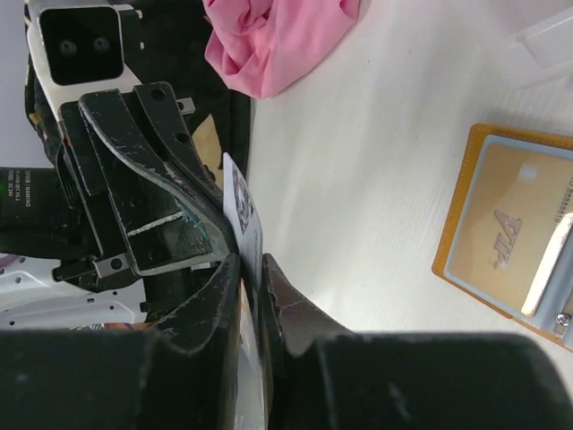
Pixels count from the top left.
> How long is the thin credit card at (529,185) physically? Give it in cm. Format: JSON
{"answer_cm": 9}
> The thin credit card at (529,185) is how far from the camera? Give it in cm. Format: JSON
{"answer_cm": 21}
